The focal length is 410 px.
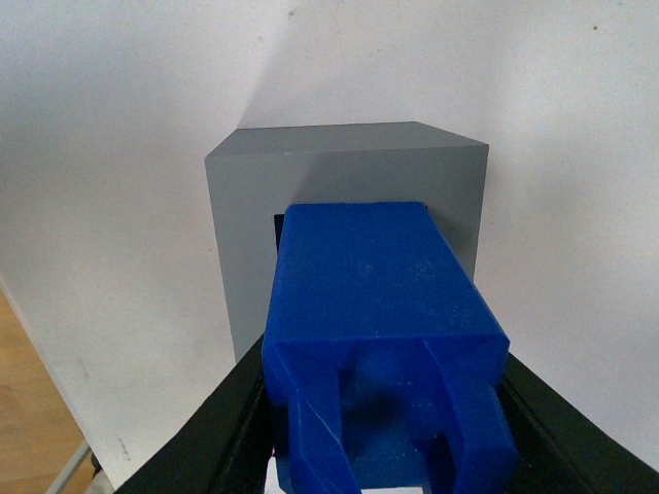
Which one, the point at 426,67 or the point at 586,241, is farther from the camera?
the point at 586,241

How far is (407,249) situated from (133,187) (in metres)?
0.152

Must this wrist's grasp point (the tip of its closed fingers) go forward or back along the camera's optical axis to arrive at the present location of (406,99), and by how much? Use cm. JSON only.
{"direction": "forward", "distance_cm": 8.8}

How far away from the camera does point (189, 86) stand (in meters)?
0.180

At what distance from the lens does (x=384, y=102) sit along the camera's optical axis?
18.8cm

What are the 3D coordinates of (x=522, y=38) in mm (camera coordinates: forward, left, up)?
(181, -86, 95)

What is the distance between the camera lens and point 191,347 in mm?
234

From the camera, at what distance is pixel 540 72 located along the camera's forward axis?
18.7 centimetres

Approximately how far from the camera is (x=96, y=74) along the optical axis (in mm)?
176

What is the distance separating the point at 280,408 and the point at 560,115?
0.196 m

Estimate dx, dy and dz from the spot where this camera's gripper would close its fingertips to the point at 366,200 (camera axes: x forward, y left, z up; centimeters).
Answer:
(2.5, -0.3, 3.8)

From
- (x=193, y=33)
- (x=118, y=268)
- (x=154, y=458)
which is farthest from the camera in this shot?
(x=118, y=268)

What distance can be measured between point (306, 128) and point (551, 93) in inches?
4.60

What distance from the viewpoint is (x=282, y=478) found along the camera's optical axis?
0.081 metres

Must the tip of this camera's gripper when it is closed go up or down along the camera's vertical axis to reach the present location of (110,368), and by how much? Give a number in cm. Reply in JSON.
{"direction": "down", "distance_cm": 4.5}

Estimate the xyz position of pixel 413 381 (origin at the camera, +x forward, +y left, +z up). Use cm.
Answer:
(7.3, -1.5, -2.3)

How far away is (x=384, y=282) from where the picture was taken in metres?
0.085

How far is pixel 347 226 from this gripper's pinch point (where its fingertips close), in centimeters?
3.0

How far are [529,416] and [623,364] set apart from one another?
25.2cm

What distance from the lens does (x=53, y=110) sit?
18.0 centimetres

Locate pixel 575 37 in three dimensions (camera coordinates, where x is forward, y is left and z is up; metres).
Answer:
(0.183, -0.110, 0.097)

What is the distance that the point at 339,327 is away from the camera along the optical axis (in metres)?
0.072

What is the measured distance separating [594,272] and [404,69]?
0.158 meters

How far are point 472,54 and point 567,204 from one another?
9.4 cm

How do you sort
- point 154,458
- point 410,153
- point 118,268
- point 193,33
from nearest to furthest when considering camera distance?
point 154,458 → point 410,153 → point 193,33 → point 118,268

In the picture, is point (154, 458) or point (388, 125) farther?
point (388, 125)

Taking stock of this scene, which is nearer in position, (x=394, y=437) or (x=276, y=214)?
(x=394, y=437)
